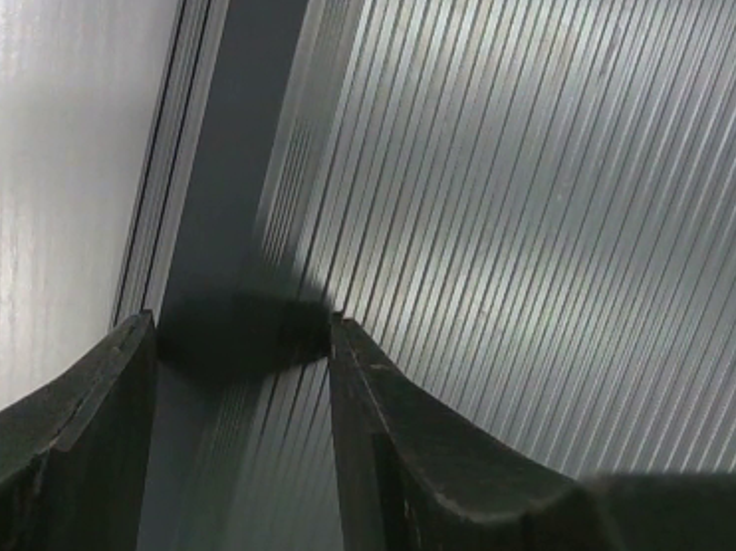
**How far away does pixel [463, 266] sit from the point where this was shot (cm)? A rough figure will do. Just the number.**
16

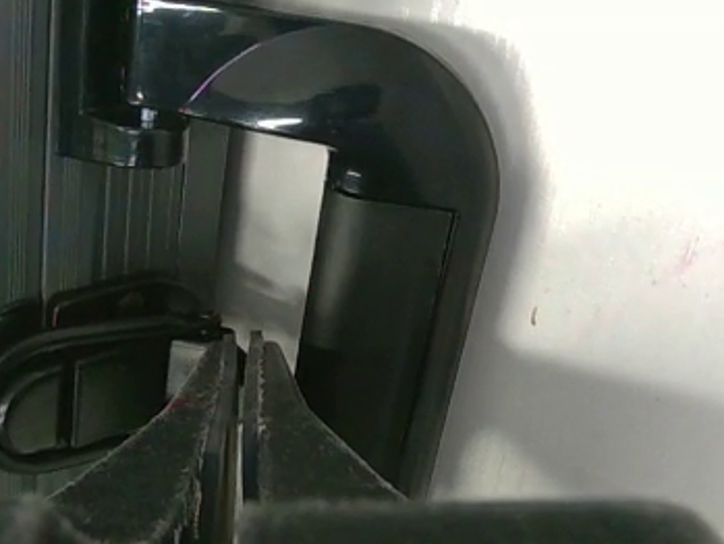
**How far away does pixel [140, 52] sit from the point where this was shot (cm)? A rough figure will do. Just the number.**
13

